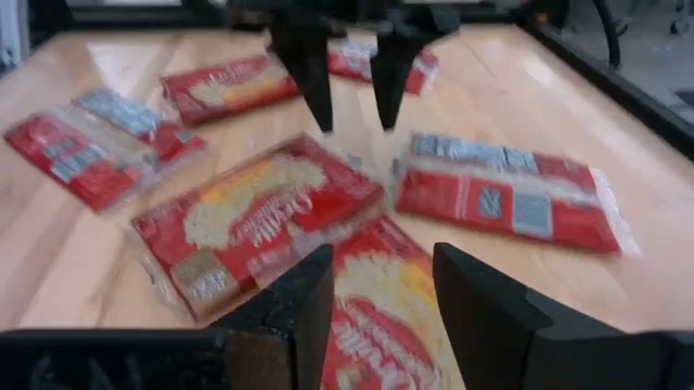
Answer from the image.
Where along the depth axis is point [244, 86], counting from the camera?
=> Around 15.0 in.
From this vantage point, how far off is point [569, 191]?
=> Around 11.0 in.
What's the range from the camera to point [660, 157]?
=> Around 13.0 in.
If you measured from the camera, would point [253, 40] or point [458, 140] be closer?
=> Point [458, 140].
